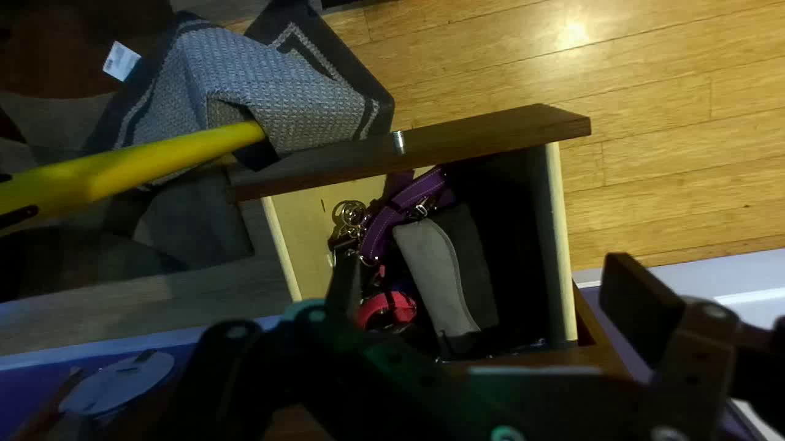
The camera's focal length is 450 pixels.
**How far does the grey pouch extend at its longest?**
Approx. 17.0 centimeters.

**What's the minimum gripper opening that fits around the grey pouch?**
Approx. 9.1 centimeters.

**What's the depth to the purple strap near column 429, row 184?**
Approx. 58.3 centimeters.

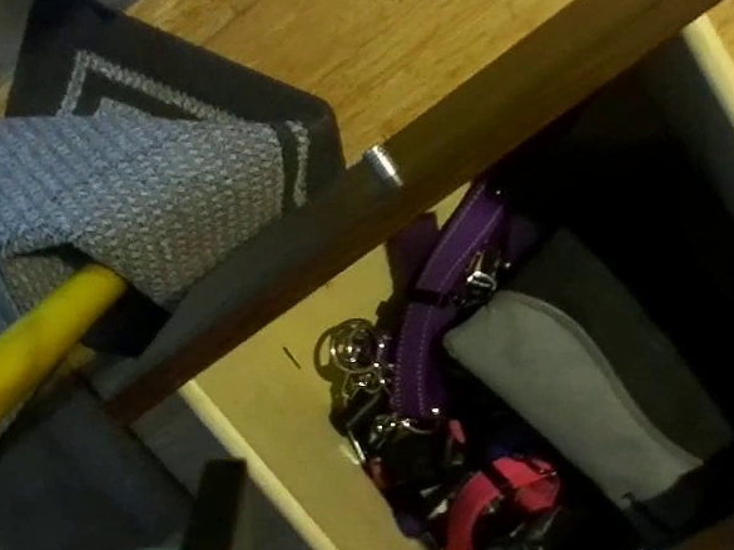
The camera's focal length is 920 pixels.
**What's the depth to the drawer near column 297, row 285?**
Approx. 43.1 centimeters.

